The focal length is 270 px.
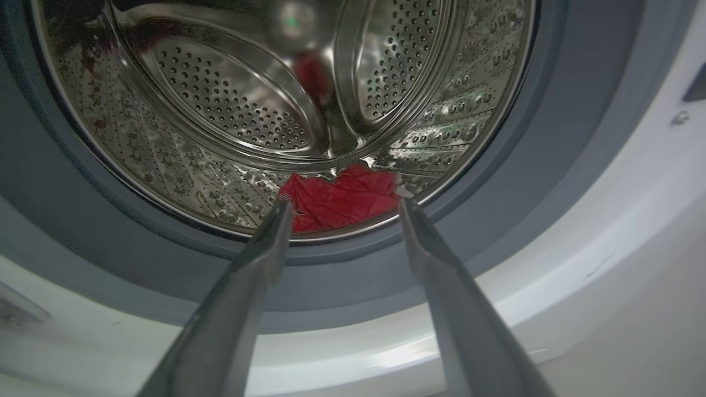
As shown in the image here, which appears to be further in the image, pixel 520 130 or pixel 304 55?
pixel 304 55

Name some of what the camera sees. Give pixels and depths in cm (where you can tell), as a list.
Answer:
- red garment (342, 199)
- washing machine drum (232, 111): 48.6 cm

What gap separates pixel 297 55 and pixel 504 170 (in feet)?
1.274

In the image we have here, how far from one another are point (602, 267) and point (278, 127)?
1.652ft

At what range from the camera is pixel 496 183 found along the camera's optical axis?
0.679ft

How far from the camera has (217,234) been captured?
24.5 cm

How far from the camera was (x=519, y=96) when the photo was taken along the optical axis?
0.612ft

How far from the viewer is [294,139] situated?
0.550 metres

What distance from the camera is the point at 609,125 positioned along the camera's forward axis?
142mm

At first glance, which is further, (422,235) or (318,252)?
(318,252)

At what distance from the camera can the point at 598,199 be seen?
0.637ft

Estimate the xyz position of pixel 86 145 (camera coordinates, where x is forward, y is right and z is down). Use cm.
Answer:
(17.9, -18.0, -3.2)

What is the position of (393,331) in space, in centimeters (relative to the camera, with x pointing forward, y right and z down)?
(27.6, 4.3, 14.3)

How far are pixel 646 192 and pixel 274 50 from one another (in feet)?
1.579

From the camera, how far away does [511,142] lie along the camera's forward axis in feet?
0.651

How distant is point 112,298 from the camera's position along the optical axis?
7.04 inches

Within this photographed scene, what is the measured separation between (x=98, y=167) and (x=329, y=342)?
0.246 meters

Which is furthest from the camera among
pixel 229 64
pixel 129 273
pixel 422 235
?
pixel 229 64
